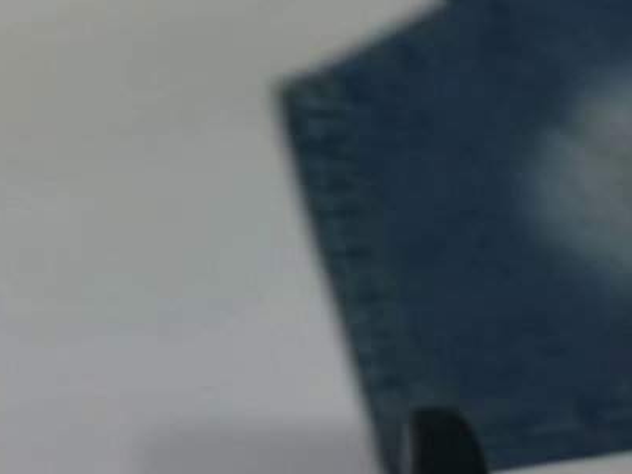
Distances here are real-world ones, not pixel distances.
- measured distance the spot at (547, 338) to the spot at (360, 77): 13.2cm
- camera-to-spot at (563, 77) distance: 40.1cm
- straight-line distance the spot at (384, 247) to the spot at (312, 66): 8.7cm
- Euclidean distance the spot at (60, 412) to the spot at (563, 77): 24.2cm
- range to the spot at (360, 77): 40.7cm
